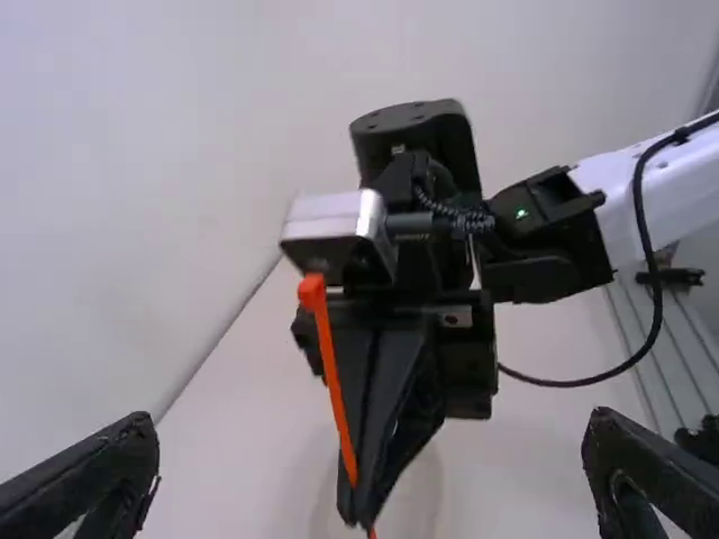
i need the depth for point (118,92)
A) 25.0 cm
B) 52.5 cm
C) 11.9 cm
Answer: B)
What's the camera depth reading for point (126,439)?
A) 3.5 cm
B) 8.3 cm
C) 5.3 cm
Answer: B)
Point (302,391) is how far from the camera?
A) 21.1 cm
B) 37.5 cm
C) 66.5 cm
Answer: C)
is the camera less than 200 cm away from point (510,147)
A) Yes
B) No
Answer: A)
